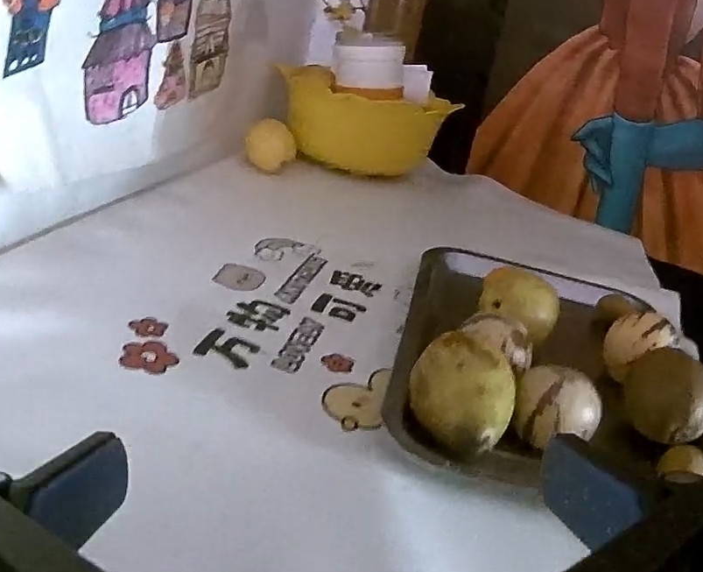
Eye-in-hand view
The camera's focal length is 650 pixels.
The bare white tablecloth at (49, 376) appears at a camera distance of 11.2 inches.
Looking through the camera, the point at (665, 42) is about 35.6 inches away.
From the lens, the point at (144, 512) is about 9.0 inches away.
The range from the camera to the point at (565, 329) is 18.6 inches.
